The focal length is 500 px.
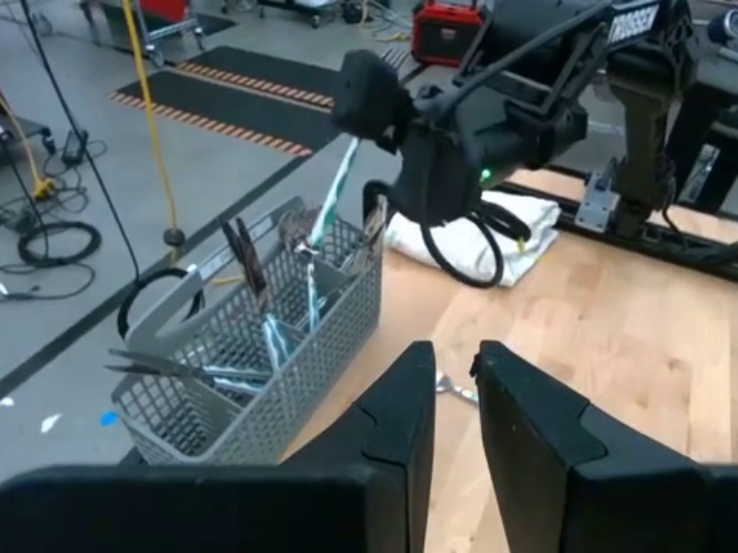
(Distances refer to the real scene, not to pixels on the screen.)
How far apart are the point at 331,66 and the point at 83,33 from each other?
1886mm

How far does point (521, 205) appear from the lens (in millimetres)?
787

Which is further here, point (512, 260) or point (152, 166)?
point (152, 166)

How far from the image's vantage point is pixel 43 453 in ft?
4.765

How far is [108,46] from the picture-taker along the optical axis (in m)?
3.658

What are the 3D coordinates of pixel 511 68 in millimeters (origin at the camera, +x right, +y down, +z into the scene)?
(96, -140, 329)

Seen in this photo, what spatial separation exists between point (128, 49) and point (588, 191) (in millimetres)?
3722

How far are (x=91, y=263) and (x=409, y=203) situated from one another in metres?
1.972

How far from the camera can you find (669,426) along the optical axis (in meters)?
0.551

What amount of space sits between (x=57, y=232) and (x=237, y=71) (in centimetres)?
172.4

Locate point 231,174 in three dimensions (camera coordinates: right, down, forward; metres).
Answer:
(-0.657, -0.493, 2.480)

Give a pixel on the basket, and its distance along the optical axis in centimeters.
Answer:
(251, 354), 53.2 centimeters

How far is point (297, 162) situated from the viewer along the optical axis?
2558 millimetres

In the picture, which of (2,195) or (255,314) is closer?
(255,314)

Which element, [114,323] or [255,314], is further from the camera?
[114,323]

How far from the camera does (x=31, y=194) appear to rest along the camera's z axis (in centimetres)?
236.4

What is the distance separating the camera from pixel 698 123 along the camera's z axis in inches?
40.53

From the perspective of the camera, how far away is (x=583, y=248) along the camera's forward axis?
0.787 meters
